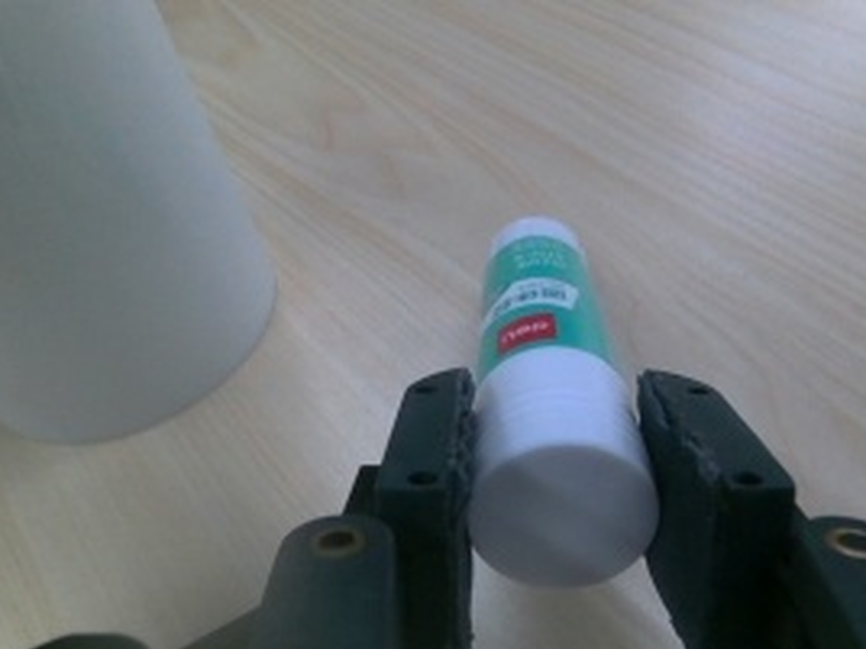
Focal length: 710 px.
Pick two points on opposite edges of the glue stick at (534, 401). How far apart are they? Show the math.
Physical span ≈ 2.3 cm
Opposite edges: (476, 401), (631, 401)
Span in pixels = 631 - 476 = 155 px
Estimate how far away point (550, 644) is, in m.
0.13
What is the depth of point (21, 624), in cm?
14.5
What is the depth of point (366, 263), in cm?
20.1
